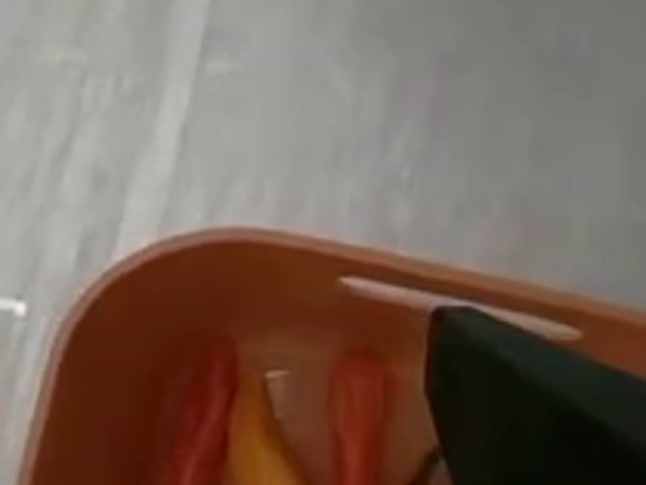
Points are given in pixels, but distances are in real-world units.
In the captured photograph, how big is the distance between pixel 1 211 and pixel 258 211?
73mm

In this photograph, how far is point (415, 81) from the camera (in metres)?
0.283

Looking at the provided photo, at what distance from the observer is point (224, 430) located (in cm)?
25.6

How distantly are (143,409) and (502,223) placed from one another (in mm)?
107

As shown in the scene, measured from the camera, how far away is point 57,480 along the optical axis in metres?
0.195

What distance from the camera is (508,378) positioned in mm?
96

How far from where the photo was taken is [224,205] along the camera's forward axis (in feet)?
0.909

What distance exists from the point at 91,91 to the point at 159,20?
0.029 metres

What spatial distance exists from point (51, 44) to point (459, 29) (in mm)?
115

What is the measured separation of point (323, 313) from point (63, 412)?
2.82 inches

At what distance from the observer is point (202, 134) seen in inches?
11.03

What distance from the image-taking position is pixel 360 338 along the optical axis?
0.253 metres

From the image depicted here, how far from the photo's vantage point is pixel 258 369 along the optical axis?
0.263 m

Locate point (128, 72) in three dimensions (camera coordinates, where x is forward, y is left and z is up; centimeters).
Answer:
(28.2, 5.6, 4.9)

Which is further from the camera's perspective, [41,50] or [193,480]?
[41,50]

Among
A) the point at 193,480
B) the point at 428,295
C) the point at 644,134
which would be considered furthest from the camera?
the point at 644,134

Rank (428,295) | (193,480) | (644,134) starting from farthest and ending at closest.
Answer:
(644,134), (193,480), (428,295)

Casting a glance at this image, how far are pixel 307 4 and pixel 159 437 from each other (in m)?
0.127

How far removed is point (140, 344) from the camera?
0.220 meters

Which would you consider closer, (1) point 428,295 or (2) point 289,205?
(1) point 428,295

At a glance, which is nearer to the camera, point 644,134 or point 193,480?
point 193,480

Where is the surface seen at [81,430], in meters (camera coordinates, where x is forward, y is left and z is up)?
(0.203, 0.050, -0.039)

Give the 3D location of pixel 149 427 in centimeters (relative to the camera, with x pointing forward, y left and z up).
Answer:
(24.5, 4.3, -4.6)
